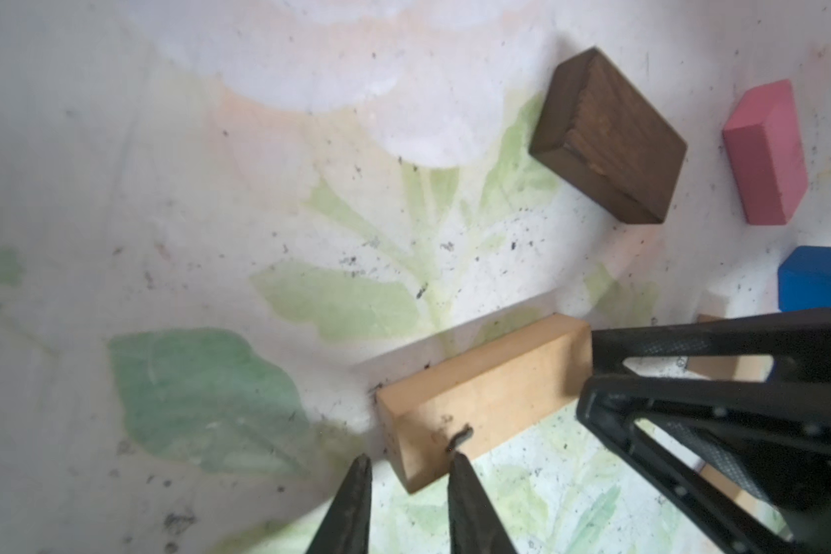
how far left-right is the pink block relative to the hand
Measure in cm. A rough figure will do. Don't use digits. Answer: Right: sixteen centimetres.
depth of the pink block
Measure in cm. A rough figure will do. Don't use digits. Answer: Fifteen centimetres.
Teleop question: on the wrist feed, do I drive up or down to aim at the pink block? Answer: Up.
